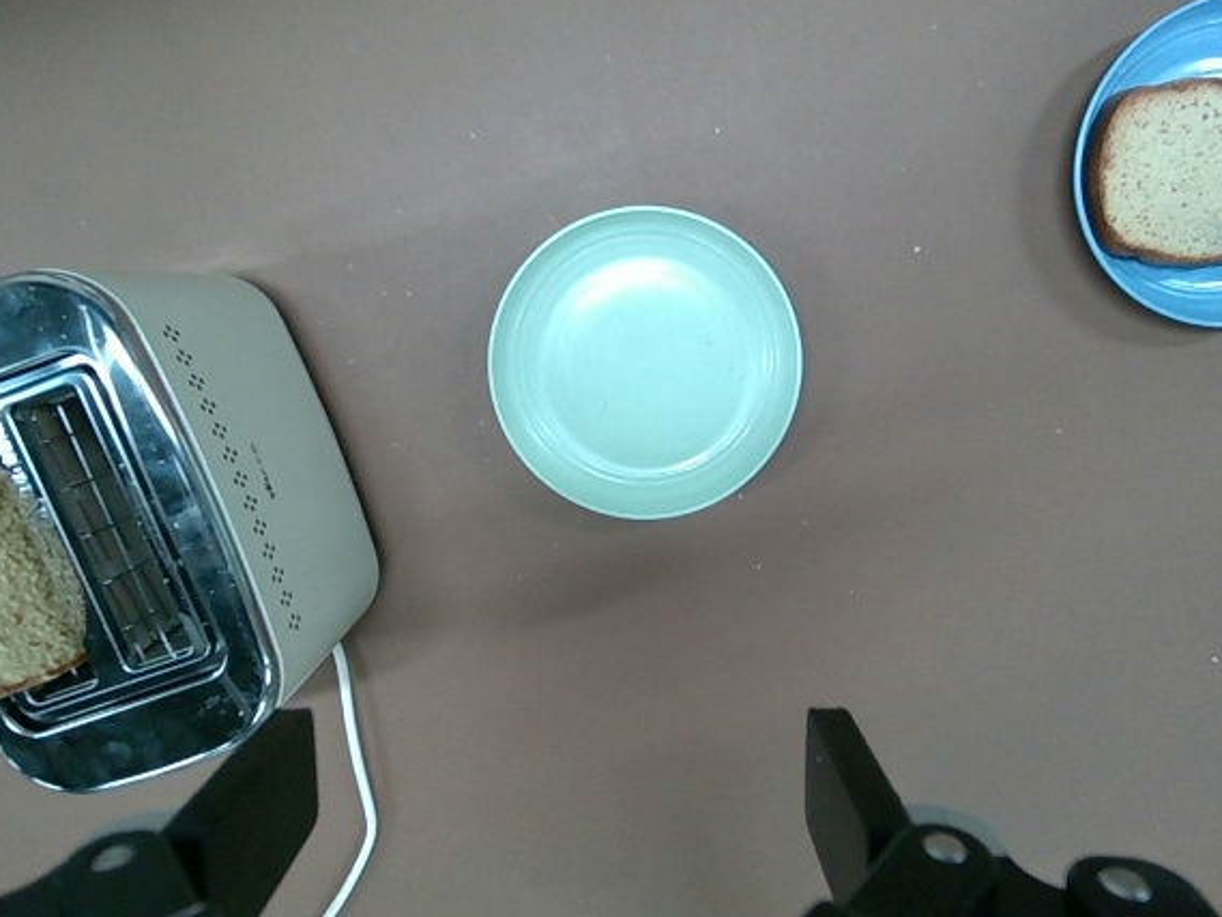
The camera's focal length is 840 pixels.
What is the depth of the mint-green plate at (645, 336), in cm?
53.4
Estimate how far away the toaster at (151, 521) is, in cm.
40.0
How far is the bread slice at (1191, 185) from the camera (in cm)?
49.5
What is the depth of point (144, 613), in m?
0.412
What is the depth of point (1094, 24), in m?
0.512
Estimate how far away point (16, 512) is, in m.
0.395
